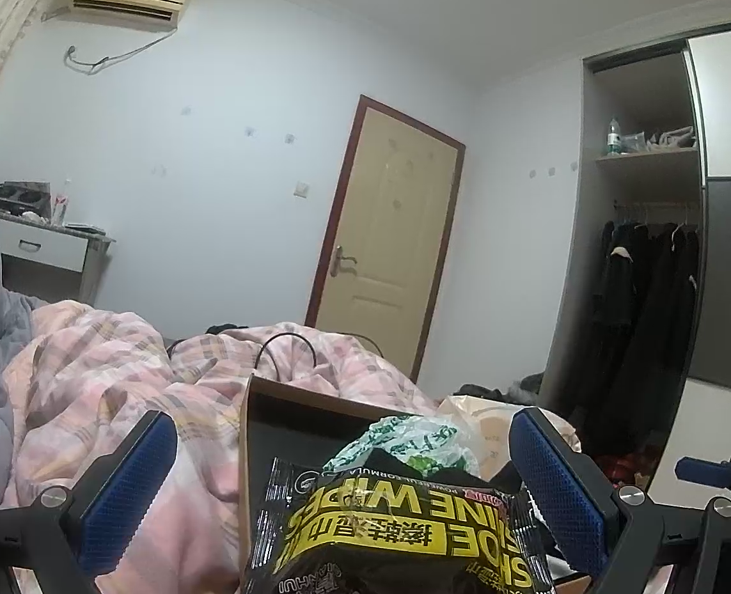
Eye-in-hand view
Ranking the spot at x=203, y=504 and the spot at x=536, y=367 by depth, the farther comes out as the spot at x=536, y=367.
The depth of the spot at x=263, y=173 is 7.1 ft.
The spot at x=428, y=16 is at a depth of 7.1 ft.
